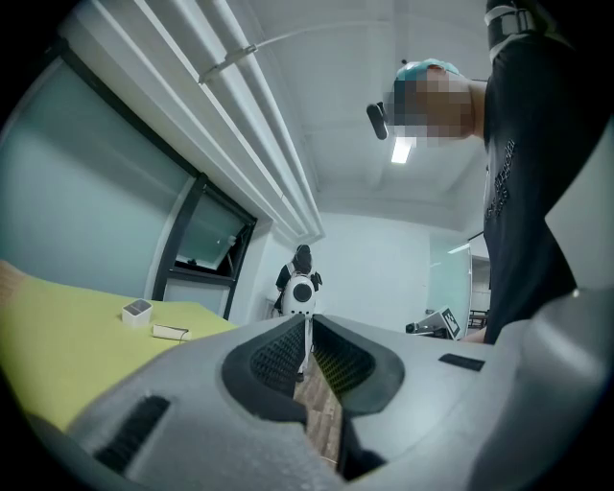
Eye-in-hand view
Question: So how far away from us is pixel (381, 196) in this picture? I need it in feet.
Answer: 7.8

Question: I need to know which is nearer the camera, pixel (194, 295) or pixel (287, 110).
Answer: pixel (194, 295)

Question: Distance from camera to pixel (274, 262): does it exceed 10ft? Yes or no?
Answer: No.

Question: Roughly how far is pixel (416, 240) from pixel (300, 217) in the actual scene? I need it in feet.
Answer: 6.1

